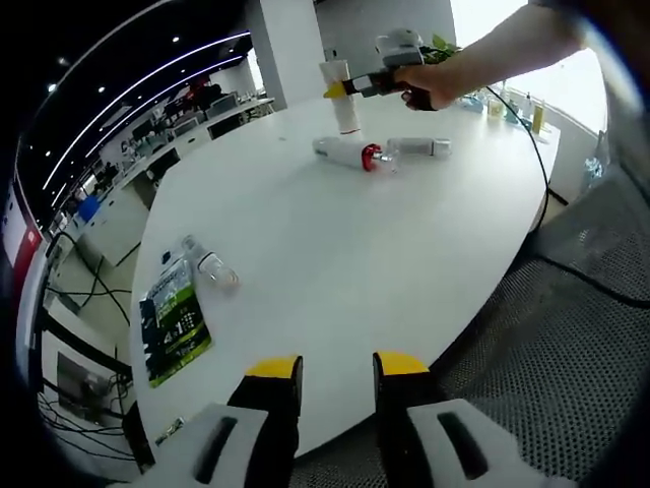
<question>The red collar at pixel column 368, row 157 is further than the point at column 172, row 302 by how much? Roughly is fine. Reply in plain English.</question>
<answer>It's 9 cm farther away.</answer>
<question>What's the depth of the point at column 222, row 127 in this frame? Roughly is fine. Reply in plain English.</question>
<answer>The point at column 222, row 127 sits about 223 cm away.</answer>
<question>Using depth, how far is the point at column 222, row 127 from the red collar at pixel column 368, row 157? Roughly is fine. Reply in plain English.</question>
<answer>That's roughly 296 cm.</answer>
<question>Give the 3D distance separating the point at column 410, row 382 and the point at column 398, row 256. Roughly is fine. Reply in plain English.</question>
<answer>Somewhere around 14 cm.</answer>
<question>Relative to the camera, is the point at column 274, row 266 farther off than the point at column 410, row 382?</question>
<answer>yes</answer>
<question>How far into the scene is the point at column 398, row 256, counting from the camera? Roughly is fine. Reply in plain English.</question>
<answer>It's roughly 20 cm from the lens.</answer>
